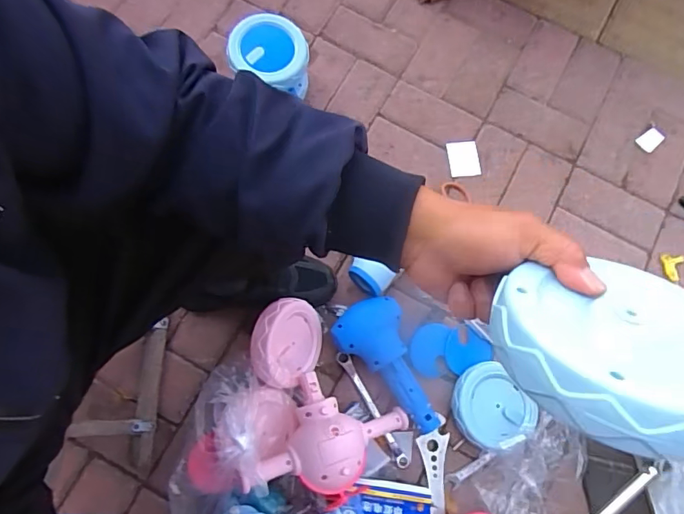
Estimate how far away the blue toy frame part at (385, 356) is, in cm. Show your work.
Edges: (372, 297), (421, 433)
True size across the line of sight ≈ 24.7 cm
Apparent size = √((421 - 372)² + (433 - 297)²) = 145 px
Focal length ≈ 490 px
Distance from the camera = focal length · true size / apparent size = 490 · 24.7 / 145 = 83.5 cm
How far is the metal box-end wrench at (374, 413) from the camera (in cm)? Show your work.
Edges: (339, 352), (406, 467)
True size across the line of sight ≈ 23.0 cm
Apparent size = √((406 - 339)² + (467 - 352)²) = 133 px
Distance from the camera = focal length · true size / apparent size = 490 · 23.0 / 133 = 84.7 cm
